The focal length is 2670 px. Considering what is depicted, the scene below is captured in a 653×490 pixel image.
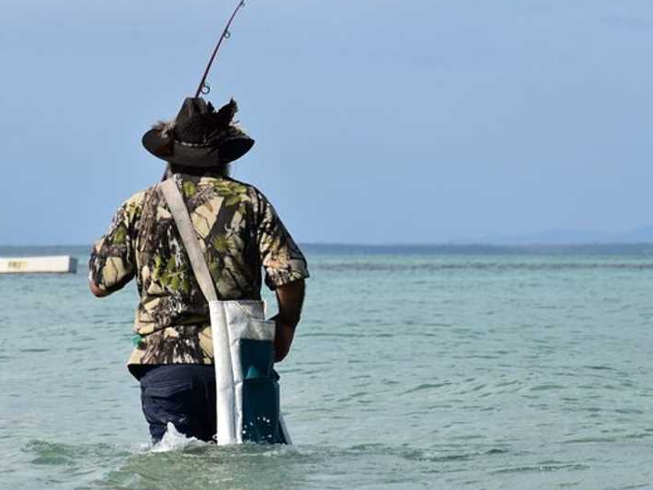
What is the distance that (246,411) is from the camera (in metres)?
12.1

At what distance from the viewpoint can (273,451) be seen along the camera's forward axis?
1268cm

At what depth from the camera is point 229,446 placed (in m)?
12.1

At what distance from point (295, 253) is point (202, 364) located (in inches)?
25.6

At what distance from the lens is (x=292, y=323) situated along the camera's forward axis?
39.7ft

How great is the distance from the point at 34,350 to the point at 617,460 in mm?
19313

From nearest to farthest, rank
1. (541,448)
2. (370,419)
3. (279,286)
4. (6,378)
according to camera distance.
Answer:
(279,286) → (541,448) → (370,419) → (6,378)

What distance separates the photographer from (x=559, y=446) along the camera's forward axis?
16.7 m

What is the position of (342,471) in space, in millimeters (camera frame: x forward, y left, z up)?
(14023, -83, -1190)

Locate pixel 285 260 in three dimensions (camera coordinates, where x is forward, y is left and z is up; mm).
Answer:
(11769, 180, -70)

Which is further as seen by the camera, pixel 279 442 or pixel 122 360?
pixel 122 360

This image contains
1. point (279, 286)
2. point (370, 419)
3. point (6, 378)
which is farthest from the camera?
point (6, 378)

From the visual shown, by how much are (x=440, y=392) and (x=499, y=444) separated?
21.5 feet

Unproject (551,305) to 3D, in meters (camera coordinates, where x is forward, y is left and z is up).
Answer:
(59.52, -5.01, -1.35)

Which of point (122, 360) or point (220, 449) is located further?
point (122, 360)

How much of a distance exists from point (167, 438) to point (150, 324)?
584 mm

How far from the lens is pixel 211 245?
11.8 meters

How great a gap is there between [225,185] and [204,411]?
1.04 m

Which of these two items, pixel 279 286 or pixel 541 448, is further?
pixel 541 448

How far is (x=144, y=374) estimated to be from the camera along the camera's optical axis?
39.7 feet

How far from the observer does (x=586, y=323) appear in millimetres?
45184

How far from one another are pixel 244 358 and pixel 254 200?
2.34ft

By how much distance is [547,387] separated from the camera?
24031 mm
